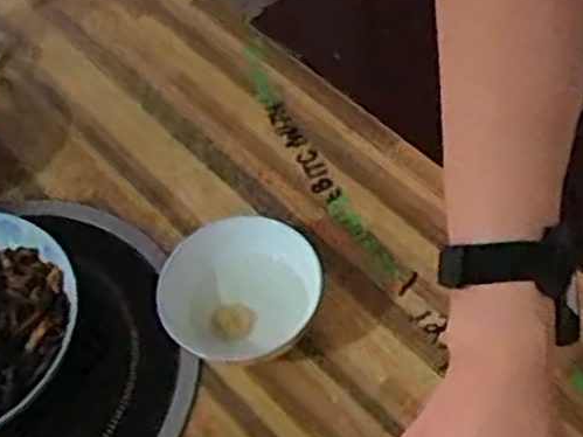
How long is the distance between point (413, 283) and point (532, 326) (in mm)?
211

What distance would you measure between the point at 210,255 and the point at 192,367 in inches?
3.31

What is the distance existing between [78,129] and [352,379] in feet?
1.138

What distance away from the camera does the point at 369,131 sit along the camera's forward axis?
701 millimetres

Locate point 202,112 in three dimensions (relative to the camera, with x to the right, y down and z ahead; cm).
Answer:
(-7.7, -9.2, 75.4)

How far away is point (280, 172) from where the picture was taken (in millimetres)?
707

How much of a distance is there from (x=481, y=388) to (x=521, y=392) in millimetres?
20

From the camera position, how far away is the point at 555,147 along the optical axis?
434 millimetres

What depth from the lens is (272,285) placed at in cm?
60.8

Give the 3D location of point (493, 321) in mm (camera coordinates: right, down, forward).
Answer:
(106, 54, 423)

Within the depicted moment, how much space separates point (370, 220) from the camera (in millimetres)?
665

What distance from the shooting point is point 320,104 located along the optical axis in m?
0.739

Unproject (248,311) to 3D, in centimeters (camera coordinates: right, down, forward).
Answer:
(-3.1, 6.9, 60.8)

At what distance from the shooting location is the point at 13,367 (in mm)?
617

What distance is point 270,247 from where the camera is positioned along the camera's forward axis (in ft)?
1.995

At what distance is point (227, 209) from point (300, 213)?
0.064 m

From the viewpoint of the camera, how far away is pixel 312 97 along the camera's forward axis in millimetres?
745
